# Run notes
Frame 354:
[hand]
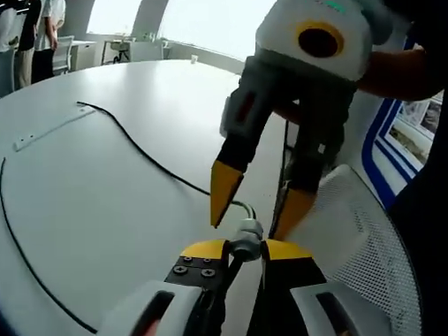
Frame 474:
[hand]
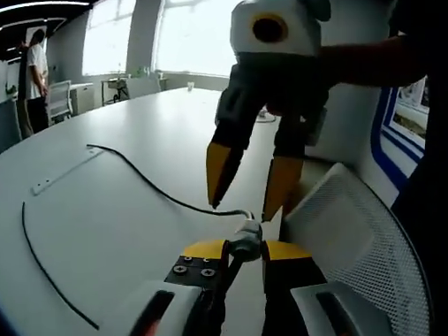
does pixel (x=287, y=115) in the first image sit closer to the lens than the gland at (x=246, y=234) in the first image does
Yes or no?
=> No
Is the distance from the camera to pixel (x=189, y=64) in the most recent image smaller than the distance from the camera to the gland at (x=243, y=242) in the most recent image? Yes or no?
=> No
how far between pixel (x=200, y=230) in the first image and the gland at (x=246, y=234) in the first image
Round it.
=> 0.17 m
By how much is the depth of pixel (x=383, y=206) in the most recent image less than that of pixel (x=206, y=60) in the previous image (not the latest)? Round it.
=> 2.09 m
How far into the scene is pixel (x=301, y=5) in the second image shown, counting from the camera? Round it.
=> 0.09 m
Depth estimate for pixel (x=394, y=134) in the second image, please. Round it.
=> 1.21 m
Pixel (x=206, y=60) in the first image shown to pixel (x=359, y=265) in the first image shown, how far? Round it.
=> 2.66 m
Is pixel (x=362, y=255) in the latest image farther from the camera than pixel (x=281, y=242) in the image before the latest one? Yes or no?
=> Yes
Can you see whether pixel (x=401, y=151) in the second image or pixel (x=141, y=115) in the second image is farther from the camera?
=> Pixel (x=401, y=151) in the second image
